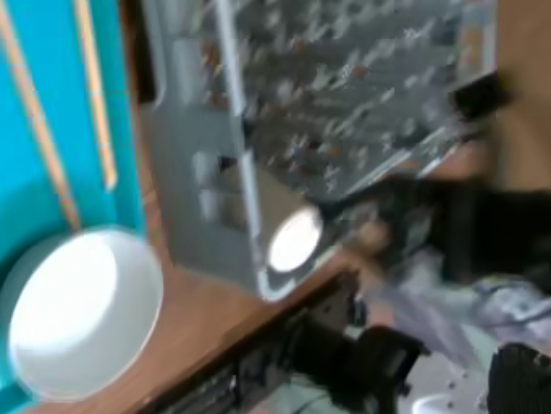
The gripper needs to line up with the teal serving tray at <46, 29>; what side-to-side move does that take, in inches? Approximately 5.1 inches left.
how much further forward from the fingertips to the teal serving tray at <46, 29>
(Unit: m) Still 0.286 meters.
